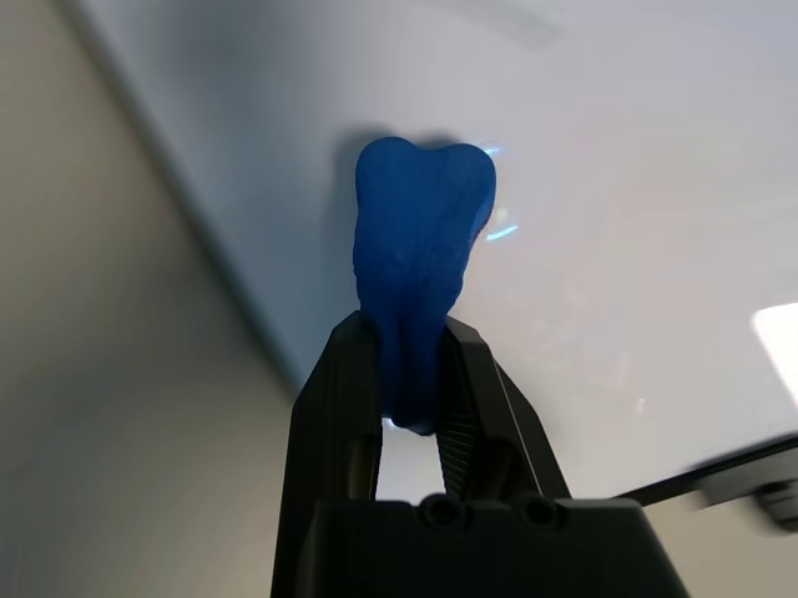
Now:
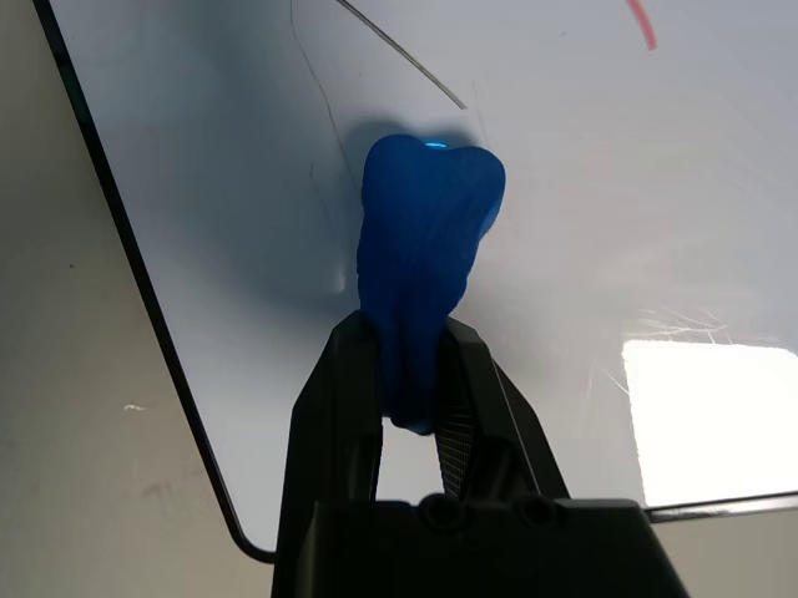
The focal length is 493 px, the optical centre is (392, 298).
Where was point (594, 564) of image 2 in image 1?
on the gripper
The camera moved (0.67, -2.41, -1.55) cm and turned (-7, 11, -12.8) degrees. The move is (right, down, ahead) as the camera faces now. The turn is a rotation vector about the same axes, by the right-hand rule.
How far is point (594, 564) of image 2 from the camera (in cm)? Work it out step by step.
In image 1: it moves with the camera, so can't triangulate
Depth ≈ 6.0 cm
